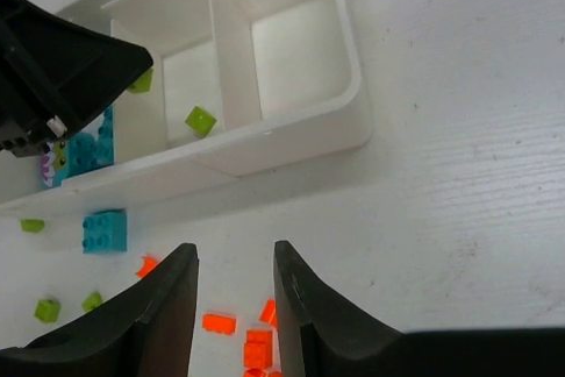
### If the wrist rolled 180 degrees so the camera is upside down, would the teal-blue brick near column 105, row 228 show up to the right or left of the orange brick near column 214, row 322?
right

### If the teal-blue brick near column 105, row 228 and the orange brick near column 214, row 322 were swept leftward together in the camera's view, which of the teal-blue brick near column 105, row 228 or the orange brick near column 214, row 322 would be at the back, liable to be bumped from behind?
the orange brick

